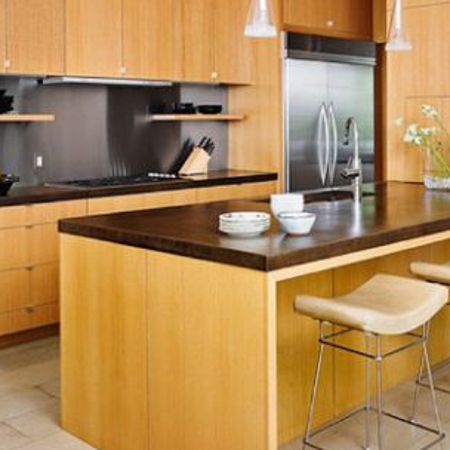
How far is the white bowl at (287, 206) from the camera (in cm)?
301.6
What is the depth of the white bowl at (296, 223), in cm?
276.0
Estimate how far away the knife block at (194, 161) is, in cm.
602.0
